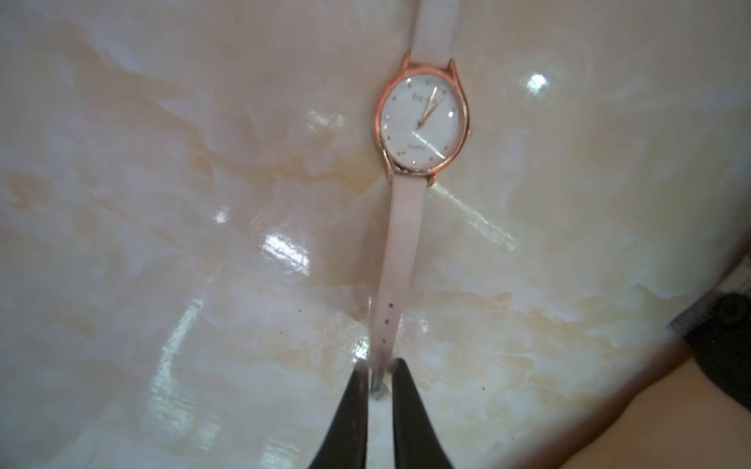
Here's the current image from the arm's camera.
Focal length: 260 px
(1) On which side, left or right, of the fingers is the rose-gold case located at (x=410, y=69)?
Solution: For alignment with the rose-gold case located at (x=410, y=69), the direction of travel is right.
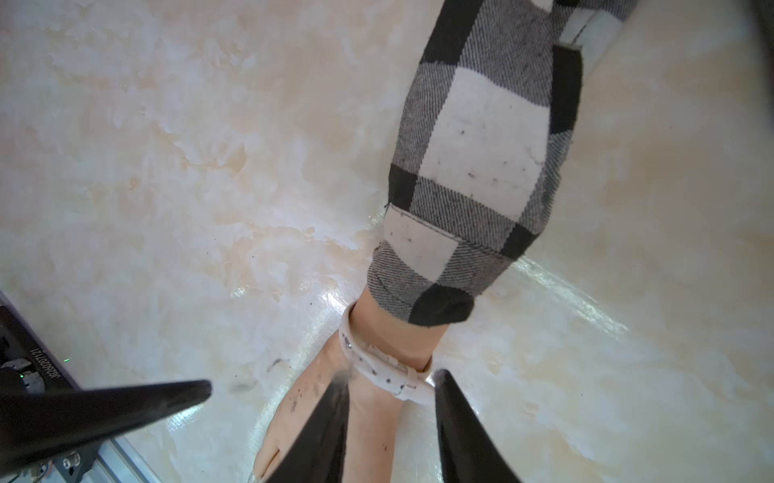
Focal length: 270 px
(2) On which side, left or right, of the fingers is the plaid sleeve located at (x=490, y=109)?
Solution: For alignment with the plaid sleeve located at (x=490, y=109), the direction of travel is right.
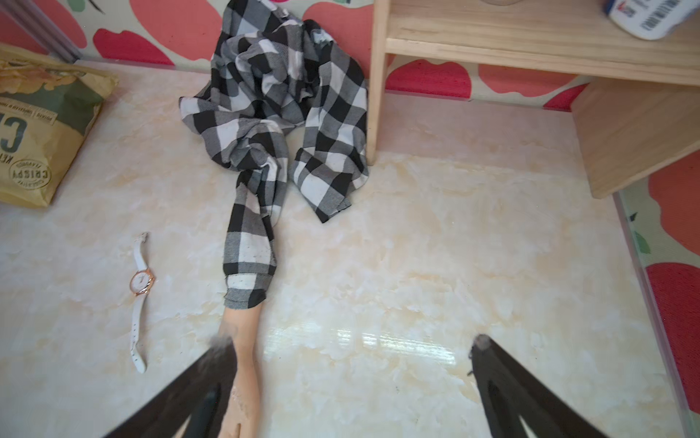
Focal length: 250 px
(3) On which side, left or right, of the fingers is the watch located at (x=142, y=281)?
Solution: For alignment with the watch located at (x=142, y=281), the direction of travel is left.
